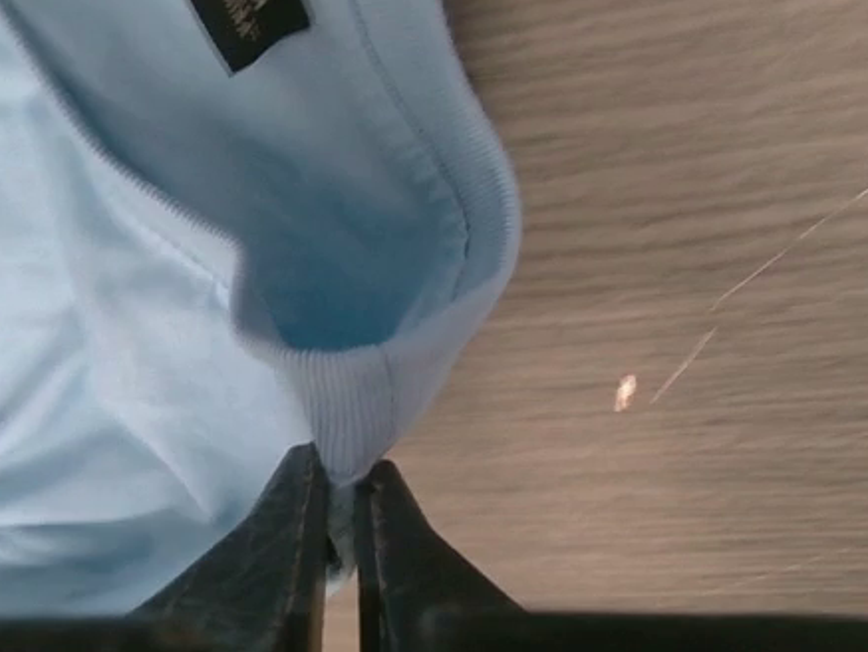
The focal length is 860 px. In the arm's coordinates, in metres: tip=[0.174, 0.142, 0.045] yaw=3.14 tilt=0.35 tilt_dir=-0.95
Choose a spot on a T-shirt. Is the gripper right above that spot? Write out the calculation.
T-shirt: pixel (18, 199)
Spot straight below the gripper: (381, 364)
Error right in the image ≈ -0.073 m
Error up in the image ≈ 0.031 m
Image right, in the arm's axes = (cos(yaw), sin(yaw)) = (cos(3.14), sin(3.14)) = (-1.000, 0.002)
Image up, in the arm's axes = (-sin(yaw), cos(yaw)) = (-0.002, -1.000)
Move = error right × image right + error up × image up = -0.073 × (-1.000, 0.002) + 0.031 × (-0.002, -1.000) = (0.073, -0.031) m
Target = tip + move = (0.174, 0.142) + (0.073, -0.031) = (0.247, 0.111) m
Length of the move = √(0.073² + (-0.031)²) = 0.079 m
Lined up (within 0.02 m)? 0.079 ≥ 0.02, so no
